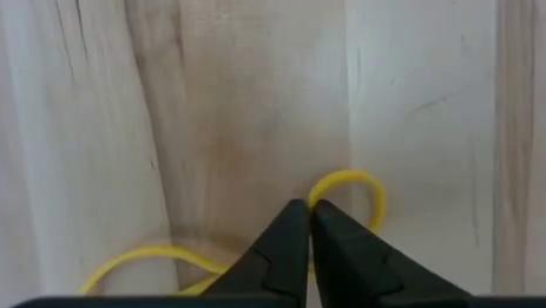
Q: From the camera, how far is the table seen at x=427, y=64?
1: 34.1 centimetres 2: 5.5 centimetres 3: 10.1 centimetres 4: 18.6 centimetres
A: 3
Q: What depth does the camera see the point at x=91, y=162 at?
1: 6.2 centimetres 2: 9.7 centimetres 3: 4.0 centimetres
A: 2
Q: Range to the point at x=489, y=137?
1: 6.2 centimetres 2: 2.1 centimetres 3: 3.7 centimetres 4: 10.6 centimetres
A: 4
